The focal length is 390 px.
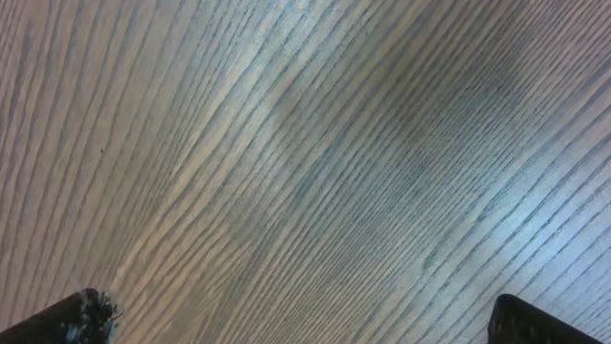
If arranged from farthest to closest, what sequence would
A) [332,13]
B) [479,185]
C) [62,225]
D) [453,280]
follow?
[62,225], [453,280], [479,185], [332,13]

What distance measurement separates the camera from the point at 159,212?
26.6 cm

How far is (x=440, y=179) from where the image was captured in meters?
0.234

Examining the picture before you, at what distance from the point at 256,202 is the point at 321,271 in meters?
0.066

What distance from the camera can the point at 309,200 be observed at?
0.250 m

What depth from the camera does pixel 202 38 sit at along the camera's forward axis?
225 mm

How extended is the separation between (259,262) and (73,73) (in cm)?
17.2

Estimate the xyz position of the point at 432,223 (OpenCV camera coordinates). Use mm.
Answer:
(80, 32, 244)

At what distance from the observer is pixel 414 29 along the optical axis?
0.209 meters

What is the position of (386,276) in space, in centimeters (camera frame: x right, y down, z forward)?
(5.5, 7.1, 26.1)

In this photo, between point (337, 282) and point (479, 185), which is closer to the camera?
point (479, 185)

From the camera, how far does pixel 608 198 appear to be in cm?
22.5

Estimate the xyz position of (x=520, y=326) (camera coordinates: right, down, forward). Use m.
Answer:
(0.047, 0.034, 0.084)

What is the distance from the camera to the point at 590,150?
0.218m

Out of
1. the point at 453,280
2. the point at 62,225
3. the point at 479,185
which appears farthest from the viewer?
the point at 62,225

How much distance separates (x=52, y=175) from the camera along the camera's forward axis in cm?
26.8

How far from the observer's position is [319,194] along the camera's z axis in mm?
247

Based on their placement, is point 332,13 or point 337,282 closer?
point 332,13

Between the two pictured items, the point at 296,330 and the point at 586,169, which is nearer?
the point at 586,169

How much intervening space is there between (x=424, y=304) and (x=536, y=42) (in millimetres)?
175

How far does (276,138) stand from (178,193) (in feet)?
0.258

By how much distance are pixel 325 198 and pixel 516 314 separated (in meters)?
0.166

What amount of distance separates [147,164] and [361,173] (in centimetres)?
14.1
